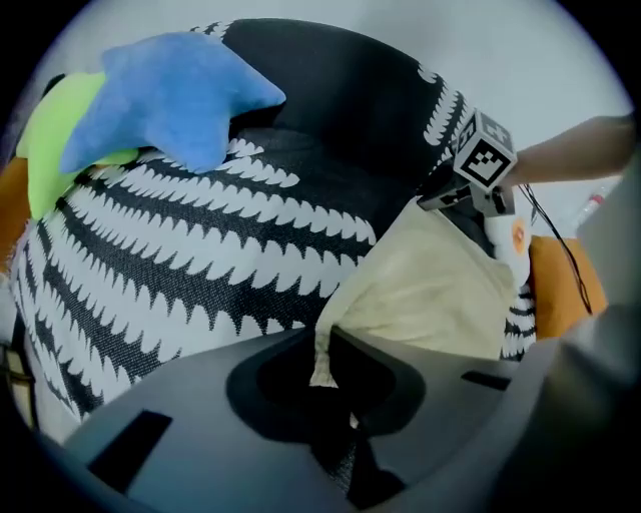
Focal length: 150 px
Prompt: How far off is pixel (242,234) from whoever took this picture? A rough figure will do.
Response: around 0.12m

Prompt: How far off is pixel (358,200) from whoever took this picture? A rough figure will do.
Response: around 0.22m

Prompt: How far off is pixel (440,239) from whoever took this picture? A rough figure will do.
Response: around 0.17m

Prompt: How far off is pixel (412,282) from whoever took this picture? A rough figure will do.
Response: around 0.14m

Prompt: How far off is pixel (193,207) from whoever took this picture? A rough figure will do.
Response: around 0.12m

